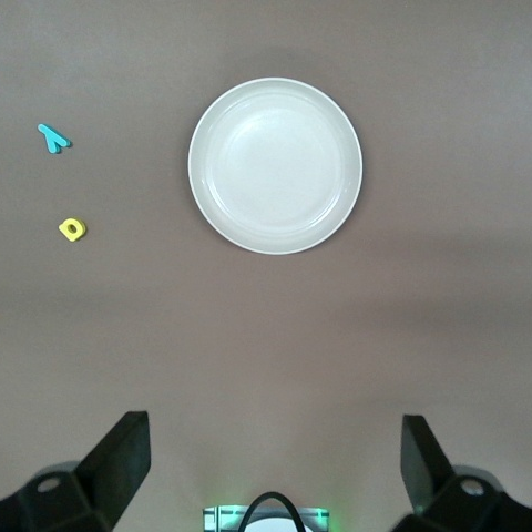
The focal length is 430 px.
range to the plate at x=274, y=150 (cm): 50.3
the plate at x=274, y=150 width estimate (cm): 19.9
